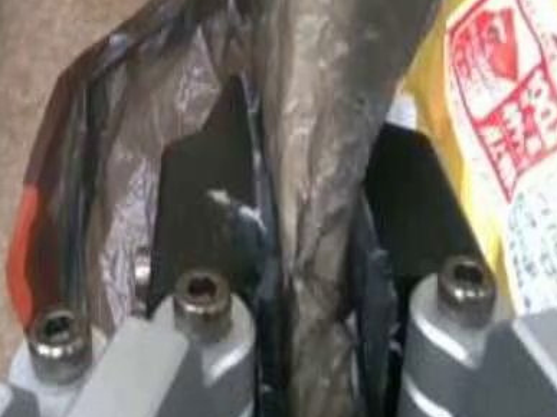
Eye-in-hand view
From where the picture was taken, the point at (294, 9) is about 12 cm away.
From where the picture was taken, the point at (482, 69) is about 17 cm away.
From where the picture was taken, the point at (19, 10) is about 59 cm away.
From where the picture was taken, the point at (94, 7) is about 60 cm away.
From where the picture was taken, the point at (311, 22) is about 12 cm away.
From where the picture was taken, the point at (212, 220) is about 11 cm away.
